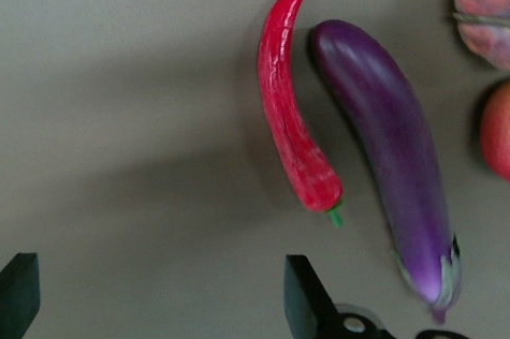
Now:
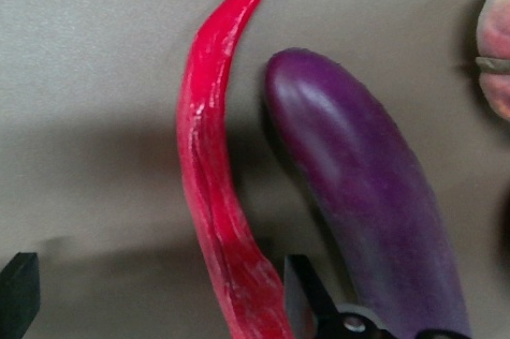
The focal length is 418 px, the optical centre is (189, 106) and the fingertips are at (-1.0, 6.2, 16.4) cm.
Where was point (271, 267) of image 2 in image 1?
[320, 151]
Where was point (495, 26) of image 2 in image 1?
out of view
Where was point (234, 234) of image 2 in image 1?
[298, 133]
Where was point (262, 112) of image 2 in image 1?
[311, 58]
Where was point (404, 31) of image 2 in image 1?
out of view
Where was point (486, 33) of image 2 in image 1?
out of view
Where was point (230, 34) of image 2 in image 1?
[290, 13]
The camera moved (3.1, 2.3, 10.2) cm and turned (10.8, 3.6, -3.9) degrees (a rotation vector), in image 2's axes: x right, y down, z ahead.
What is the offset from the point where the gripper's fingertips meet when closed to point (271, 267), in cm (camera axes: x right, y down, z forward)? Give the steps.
In image 1: (320, 151)
Lens distortion: small
Without the rotation = (320, 151) rotated by (-10.8, -3.6, 3.9) degrees = (290, 240)
Shift in y = 240 - 267 = -27 px
Pixels from centre = 240 - 106 = 134 px
Depth = (focal length * move down - pixels from centre * move ahead) / shift = (418 * 2.3 - 134 * 10.2) / (-27) = (961.4 - 1366.8) / (-27) = -405.4 / (-27) = 15.0 cm
Right of the camera = (x - centre x) * depth / focal length = (271 - 189) * 15.0 / 418 = 2.9 cm
Down from the camera = (y - centre y) * depth / focal length = (267 - 106) * 15.0 / 418 = 5.8 cm
Offset = (right, down, depth) - fingertips = (2.9, 5.8, 15.0) - (-1.0, 6.2, 16.4) = (3.9, -0.4, -1.4) cm
Between the fingers? maybe
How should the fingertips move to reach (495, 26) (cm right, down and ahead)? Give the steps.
In image 1: out of view, so can't triangulate
Depth: about 15.9 cm
Right of the camera: about 11.8 cm
Down from the camera: about -3.1 cm
Offset = (right, down, depth) - fingertips = (11.8, -3.1, 15.9) - (-1.0, 6.2, 16.4) = (12.8, -9.3, -0.5) cm
Between the fingers? no
